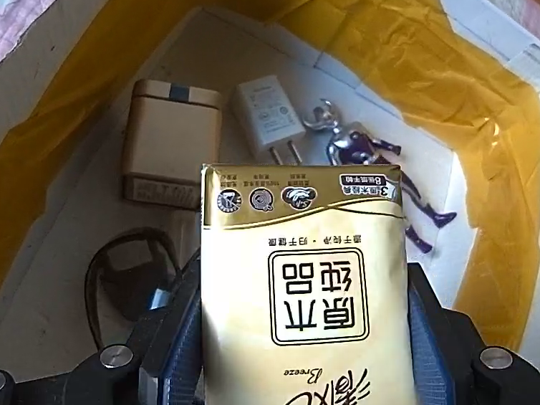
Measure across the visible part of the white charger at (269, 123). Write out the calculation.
True size ~ 3.2 cm
Endpoints: (246, 135), (295, 111)
Size in the image = sqrt((295 - 246)**2 + (135 - 111)**2) = 55 px
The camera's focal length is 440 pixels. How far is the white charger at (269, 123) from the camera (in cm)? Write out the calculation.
Distance from the camera = focal length * true size / size in the image = 440 * 3.2 / 55 = 25.6 cm
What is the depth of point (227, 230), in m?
0.104
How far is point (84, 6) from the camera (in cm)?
14.7
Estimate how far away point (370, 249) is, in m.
0.105
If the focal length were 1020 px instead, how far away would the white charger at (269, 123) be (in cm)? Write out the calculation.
Distance from the camera = focal length * true size / size in the image = 1020 * 3.2 / 55 = 59.3 cm
